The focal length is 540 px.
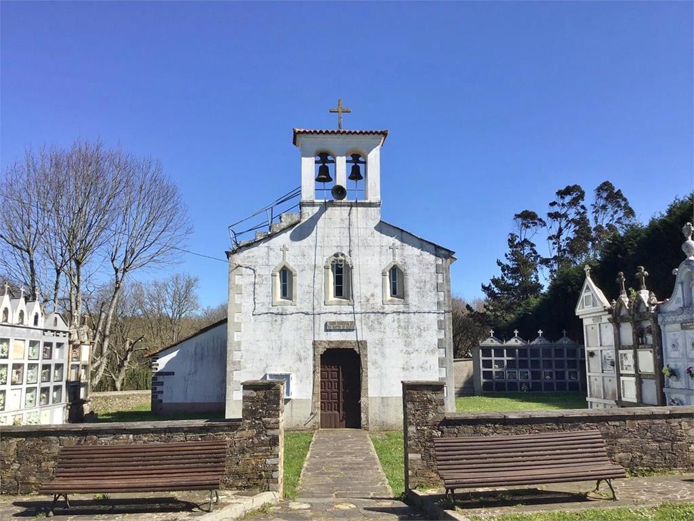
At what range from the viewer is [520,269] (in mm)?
46438

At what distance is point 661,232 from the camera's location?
81.6ft

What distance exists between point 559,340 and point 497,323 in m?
14.0

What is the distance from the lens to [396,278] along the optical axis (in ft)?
55.1

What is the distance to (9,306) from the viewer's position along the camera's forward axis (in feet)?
40.5

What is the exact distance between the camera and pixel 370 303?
53.9 feet

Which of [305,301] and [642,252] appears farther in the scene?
[642,252]

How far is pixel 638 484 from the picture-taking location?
8.12 metres

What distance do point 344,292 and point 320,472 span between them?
712 centimetres

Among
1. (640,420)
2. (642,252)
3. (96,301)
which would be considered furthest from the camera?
(96,301)

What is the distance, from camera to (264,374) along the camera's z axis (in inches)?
631

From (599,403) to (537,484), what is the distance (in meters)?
11.3

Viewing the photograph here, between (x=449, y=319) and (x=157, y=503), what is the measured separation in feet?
34.4

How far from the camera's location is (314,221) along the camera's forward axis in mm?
16828

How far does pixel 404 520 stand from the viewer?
7.13m

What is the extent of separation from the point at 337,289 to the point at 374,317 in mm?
1433

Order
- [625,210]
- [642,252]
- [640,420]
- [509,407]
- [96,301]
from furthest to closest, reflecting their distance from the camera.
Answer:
[625,210], [96,301], [642,252], [509,407], [640,420]

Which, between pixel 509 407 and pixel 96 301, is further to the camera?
pixel 96 301

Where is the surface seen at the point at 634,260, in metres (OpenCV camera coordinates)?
(13.89, -0.02, 26.23)

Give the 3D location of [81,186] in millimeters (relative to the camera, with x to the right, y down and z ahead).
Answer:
(-10481, -2931, 21406)

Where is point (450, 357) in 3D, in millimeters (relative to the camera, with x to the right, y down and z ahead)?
(3093, 2890, 16219)

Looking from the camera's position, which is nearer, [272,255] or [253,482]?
[253,482]

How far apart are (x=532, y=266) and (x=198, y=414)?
116 feet
